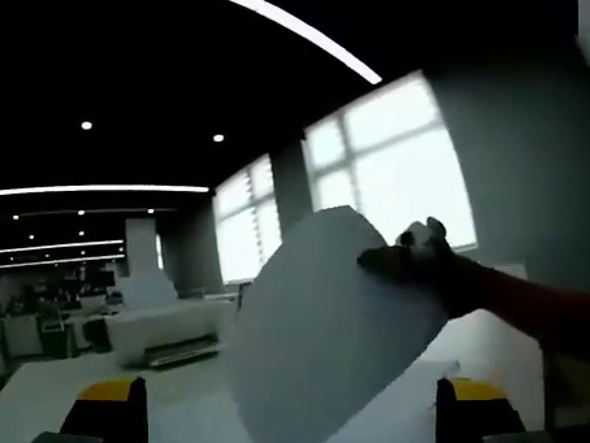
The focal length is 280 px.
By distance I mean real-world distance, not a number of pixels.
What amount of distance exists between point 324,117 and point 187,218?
4.029 metres

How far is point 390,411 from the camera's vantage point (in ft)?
0.957

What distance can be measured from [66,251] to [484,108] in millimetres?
7306

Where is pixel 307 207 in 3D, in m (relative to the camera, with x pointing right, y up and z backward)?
(0.153, 0.177, -3.384)

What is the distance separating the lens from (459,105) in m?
2.083

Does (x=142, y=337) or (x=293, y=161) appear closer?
(x=142, y=337)

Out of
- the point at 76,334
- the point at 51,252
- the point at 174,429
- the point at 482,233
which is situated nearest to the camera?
the point at 174,429

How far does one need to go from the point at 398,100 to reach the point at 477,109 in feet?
2.833

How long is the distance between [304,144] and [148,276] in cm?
286.7

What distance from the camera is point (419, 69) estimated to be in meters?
2.360

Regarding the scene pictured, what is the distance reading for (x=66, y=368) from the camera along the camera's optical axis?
540 millimetres

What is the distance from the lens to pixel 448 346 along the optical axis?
18.65 inches

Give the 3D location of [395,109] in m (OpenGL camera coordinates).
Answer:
(1.049, 1.193, -2.583)

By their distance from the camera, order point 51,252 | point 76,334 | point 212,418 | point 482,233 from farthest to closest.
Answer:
1. point 51,252
2. point 76,334
3. point 482,233
4. point 212,418

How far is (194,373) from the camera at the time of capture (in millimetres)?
557

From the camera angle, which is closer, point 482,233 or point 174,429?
point 174,429

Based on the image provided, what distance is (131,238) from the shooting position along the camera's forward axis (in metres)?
5.080

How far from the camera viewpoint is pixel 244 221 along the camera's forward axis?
14.264 feet

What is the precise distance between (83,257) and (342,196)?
18.266ft

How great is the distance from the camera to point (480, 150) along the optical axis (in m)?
1.960

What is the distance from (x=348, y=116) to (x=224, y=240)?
9.953 ft

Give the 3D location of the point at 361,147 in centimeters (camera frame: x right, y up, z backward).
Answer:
(73.1, 82.2, -288.4)

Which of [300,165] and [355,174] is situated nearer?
[355,174]
